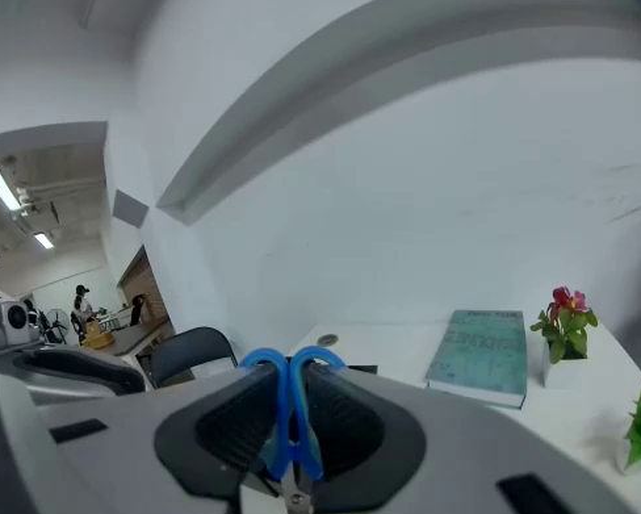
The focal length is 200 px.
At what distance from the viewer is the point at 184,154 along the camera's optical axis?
0.570 meters

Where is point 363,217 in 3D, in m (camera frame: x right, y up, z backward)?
(0.112, 0.102, -0.515)

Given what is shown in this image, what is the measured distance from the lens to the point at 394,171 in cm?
44.6

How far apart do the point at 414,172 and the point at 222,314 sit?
1105 millimetres

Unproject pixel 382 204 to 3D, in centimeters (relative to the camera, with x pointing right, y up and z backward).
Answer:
(15.5, 12.9, -48.2)

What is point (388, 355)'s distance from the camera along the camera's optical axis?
0.428m

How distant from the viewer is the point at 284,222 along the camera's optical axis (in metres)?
0.635

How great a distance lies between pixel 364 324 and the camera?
0.599 meters

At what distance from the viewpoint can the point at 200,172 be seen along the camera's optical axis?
706mm

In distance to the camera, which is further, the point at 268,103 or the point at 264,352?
the point at 268,103

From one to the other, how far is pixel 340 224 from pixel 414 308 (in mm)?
303

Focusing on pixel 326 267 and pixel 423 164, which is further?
pixel 326 267

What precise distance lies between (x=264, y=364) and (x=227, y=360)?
1085 millimetres

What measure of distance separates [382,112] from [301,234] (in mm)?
399

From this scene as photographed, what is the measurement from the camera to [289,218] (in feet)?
2.033

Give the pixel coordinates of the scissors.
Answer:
[290, 423]

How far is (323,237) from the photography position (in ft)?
1.915

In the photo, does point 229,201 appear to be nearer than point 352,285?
No
